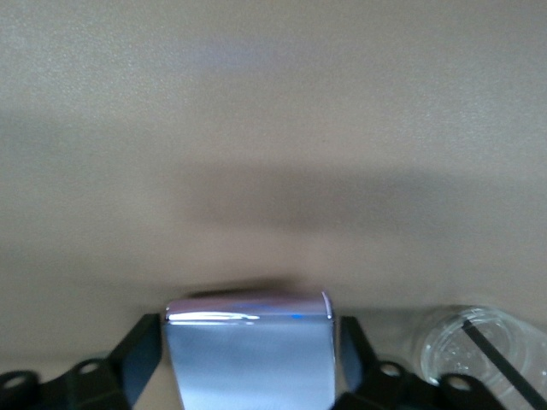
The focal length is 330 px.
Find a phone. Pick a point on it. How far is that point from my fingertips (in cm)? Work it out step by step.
Where the fingertips would meet: at (253, 326), depth ~ 16.4 cm
Phone: at (248, 350), depth ~ 14.2 cm
Ahead = object depth - fingertip depth = 14.2 - 16.4 = -2.2 cm
Right of the fingertips ~ -0.1 cm
Down from the fingertips ~ 0.2 cm
Distance = sqrt(ahead**2 + right**2 + down**2) = sqrt((-2.2)**2 + (-0.1)**2 + 0.2**2) = 2.2 cm
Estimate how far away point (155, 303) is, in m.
0.167
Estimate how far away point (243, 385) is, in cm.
14.7
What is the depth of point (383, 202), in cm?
16.6
